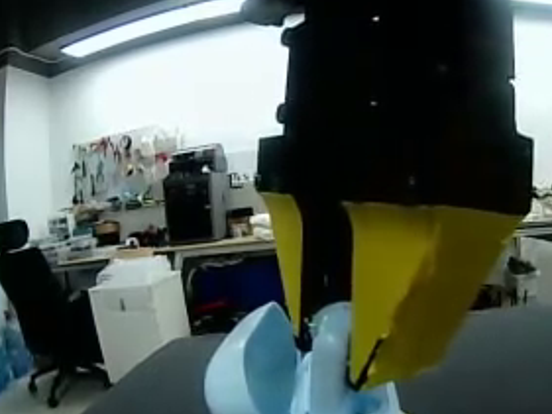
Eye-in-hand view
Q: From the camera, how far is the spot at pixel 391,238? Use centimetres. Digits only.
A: 6.1
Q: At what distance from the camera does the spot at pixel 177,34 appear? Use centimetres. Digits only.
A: 336.6
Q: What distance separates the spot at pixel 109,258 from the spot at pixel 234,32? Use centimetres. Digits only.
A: 201.5
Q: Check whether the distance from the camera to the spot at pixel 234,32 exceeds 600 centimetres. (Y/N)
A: N
